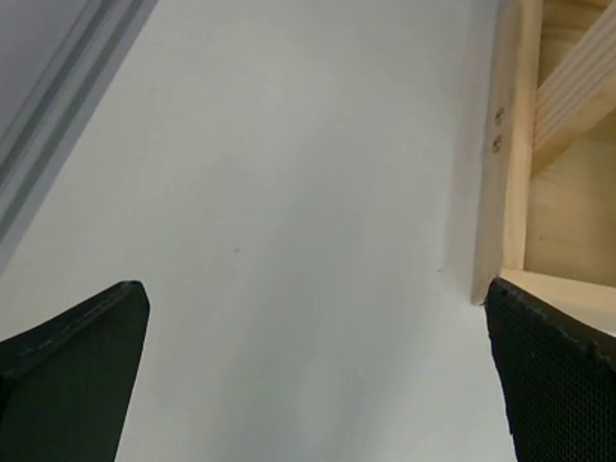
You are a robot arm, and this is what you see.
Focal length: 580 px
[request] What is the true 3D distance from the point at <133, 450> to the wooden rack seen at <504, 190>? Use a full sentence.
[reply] Measured point to point, the point at <133, 450> and the wooden rack seen at <504, 190> are 27.9 centimetres apart.
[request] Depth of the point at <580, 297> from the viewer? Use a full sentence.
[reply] From the lens, the point at <580, 297> is about 34.4 centimetres away.
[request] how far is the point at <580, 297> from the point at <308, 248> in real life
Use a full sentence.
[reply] In the real scene, the point at <308, 248> and the point at <580, 297> are separated by 17.1 centimetres, point to point.
